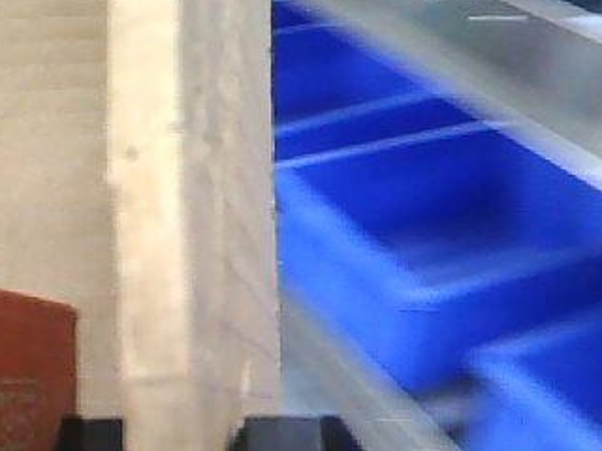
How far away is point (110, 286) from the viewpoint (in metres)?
0.275

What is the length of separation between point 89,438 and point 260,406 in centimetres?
3.7

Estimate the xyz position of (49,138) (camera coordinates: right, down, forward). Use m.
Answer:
(-0.080, -0.028, 0.289)

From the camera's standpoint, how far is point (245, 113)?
123mm

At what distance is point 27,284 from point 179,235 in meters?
0.212

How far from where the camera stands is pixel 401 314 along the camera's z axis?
1045mm

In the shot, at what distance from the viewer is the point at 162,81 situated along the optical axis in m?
0.077

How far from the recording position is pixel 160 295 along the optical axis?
0.244ft

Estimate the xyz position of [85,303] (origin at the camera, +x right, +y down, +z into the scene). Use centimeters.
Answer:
(-6.5, 2.4, 27.4)

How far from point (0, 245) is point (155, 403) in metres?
0.220

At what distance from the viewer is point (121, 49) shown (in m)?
0.078

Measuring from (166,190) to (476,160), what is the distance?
3.441 ft

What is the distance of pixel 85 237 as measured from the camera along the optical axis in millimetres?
279

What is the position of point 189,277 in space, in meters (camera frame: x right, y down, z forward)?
(-0.009, 0.004, 0.076)

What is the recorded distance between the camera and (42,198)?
0.284 metres

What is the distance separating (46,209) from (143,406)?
220 mm

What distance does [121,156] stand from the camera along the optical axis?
0.249ft
